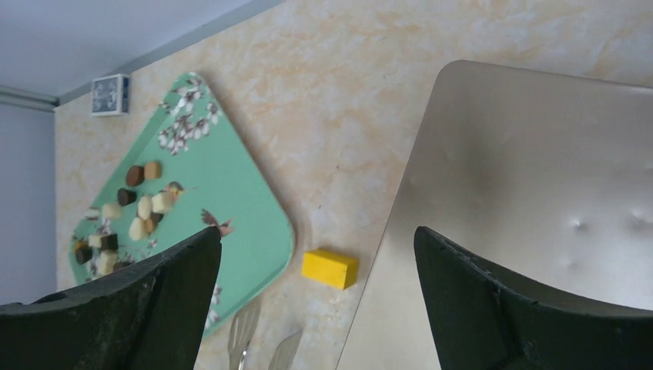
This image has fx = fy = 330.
| lateral correction for the green tray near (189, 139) | left |
| end effector tip to the yellow block distance (cm) | 18.2 |
| fingertip approach offset of the green tray (cm) | 27.0 |
